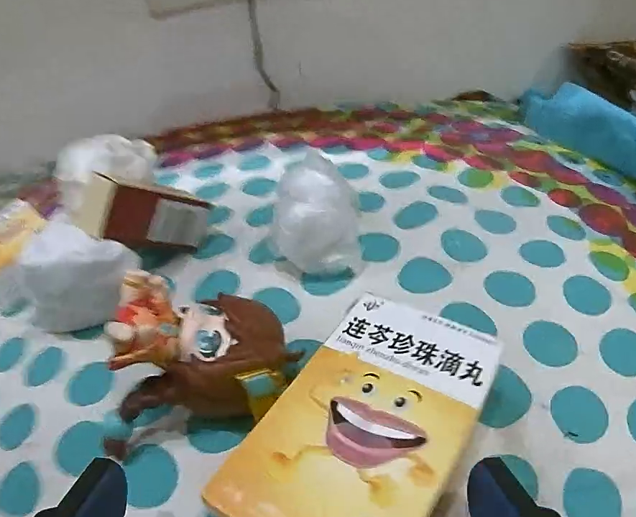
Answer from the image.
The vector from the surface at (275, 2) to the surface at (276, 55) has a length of 5.2 cm.
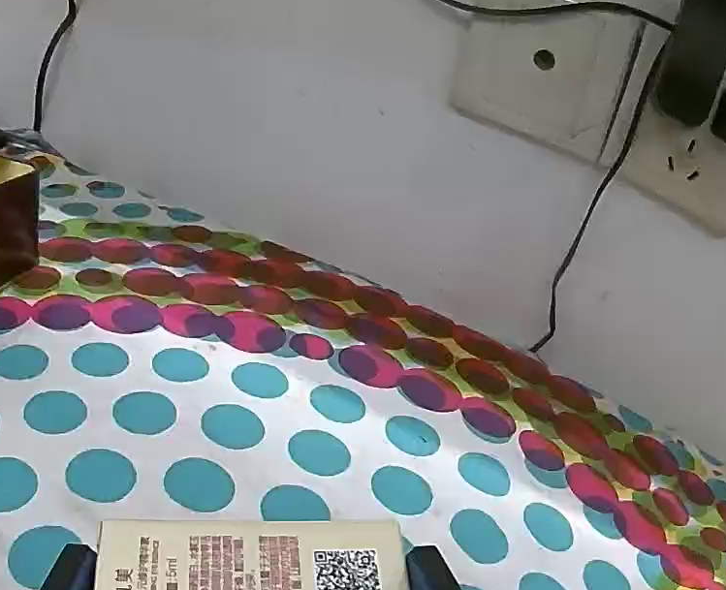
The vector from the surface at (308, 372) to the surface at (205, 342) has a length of 4.9 cm.
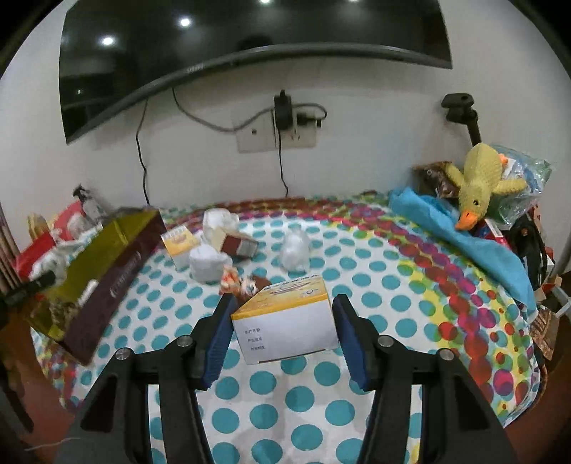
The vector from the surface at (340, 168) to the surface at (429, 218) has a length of 22.7 cm.
